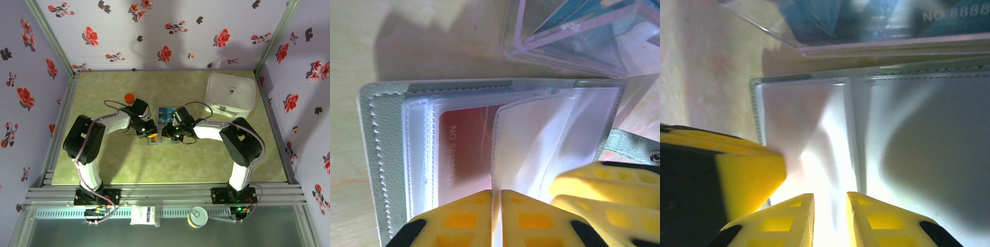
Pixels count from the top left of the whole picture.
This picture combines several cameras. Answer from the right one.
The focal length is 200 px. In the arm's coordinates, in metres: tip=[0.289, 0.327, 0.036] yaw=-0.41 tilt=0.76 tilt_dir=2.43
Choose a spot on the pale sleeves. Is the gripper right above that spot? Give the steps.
Pale sleeves: at (918, 154)
Where the gripper would land: (848, 189)
Offset right in the picture: about 0.031 m
Offset up in the picture: about 0.026 m
Picture right, in the arm's axes = (cos(yaw), sin(yaw)) = (cos(-0.41), sin(-0.41)) = (0.917, -0.399)
Picture up, in the arm's axes = (-sin(yaw), cos(yaw)) = (0.399, 0.917)
Move = offset right * picture right + offset up * picture up = 0.031 * (0.917, -0.399) + 0.026 * (0.399, 0.917) = (0.039, 0.011) m
New position = tip + move = (0.289, 0.327) + (0.039, 0.011) = (0.328, 0.338) m
Length of the move = sqrt(0.039^2 + 0.011^2) = 0.041 m
Lined up (within 0.02 m)? 0.041 >= 0.02, so no
